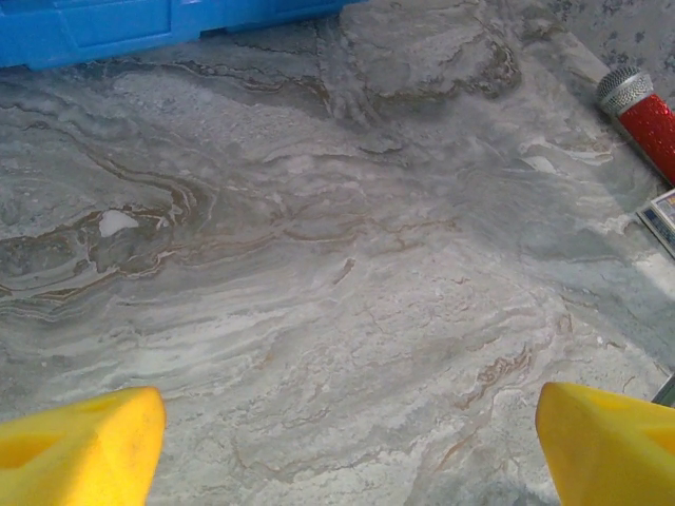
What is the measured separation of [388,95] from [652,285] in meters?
0.288

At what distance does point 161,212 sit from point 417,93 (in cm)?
25.8

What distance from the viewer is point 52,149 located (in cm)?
26.8

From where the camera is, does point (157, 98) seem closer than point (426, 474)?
No

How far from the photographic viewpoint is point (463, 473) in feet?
0.801

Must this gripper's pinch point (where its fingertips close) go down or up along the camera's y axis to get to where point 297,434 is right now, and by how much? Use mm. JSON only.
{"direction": "down", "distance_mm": 66}

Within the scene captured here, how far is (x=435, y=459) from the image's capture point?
244 millimetres

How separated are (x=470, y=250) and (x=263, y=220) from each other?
16.0 centimetres

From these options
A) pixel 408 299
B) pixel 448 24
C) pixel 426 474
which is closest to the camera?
pixel 426 474

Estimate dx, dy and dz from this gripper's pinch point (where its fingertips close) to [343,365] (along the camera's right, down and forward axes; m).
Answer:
(-0.001, 0.034, 0.162)

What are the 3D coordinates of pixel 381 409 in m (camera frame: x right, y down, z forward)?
(0.023, 0.094, 0.249)

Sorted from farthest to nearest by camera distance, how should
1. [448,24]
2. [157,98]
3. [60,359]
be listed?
[448,24] > [157,98] > [60,359]

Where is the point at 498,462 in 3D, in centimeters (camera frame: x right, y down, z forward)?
(9.6, 12.9, 25.3)

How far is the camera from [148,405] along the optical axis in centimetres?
8.7

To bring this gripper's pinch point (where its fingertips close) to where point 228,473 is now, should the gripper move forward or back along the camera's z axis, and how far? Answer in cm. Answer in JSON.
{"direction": "forward", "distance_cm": 12.0}

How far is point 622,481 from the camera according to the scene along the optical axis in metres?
0.066

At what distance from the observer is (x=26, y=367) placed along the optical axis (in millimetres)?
210

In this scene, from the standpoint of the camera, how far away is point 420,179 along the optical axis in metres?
0.342

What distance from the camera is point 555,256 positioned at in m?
0.343

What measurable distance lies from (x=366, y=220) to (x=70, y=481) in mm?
259

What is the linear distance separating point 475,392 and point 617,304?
163 millimetres

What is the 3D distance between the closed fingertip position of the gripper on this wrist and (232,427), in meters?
0.155

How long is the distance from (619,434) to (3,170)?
326 millimetres

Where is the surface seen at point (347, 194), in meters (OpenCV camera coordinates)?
(0.004, -0.045, 0.315)

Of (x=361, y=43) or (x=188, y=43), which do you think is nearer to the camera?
(x=188, y=43)

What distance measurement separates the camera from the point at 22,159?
0.259 meters

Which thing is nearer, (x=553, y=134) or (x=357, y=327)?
(x=357, y=327)
